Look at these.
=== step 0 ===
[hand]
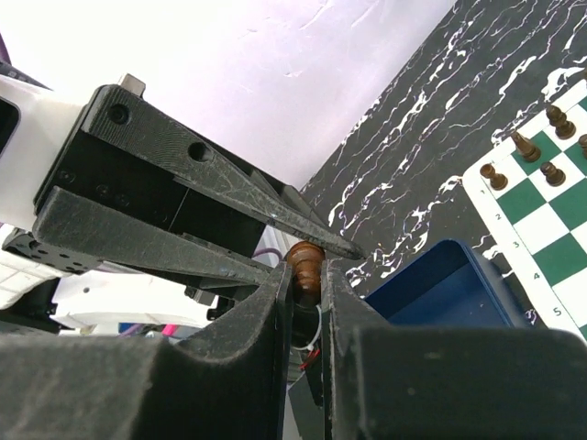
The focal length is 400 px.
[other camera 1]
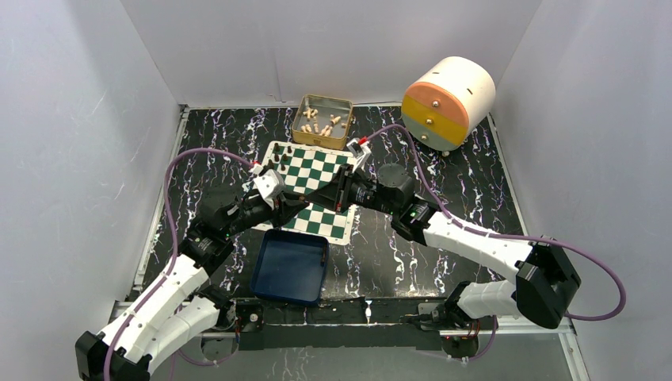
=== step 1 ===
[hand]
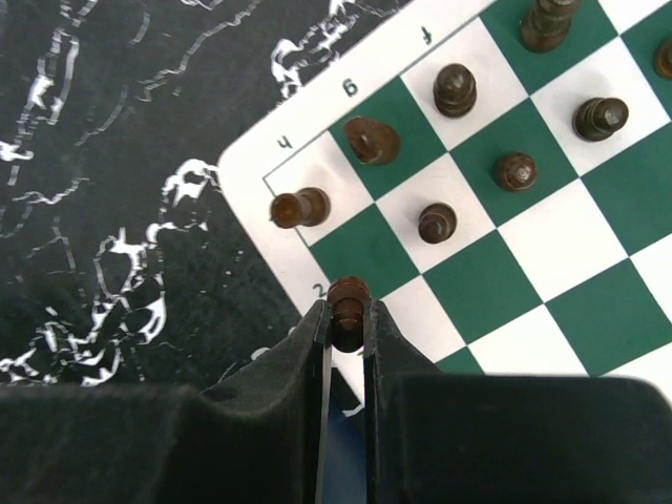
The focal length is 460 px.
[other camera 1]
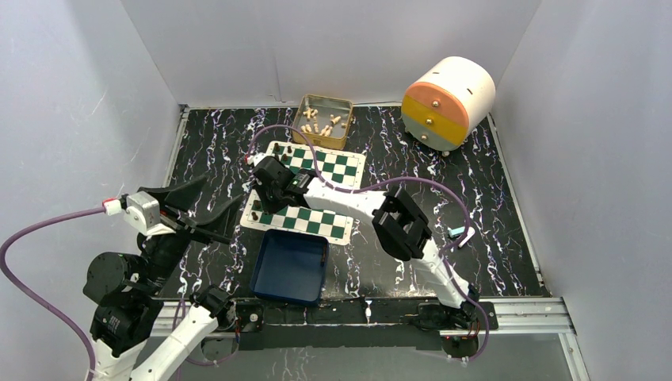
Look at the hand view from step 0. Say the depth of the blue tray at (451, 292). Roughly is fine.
386 mm
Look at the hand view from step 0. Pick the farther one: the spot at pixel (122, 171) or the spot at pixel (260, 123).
The spot at pixel (260, 123)
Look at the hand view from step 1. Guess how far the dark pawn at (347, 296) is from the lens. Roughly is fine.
148 mm
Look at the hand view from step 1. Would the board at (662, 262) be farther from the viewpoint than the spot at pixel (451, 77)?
Yes
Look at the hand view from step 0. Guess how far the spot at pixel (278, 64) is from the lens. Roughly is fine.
625 mm
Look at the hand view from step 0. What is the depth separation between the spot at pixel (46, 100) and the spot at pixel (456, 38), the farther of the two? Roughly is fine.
376 mm
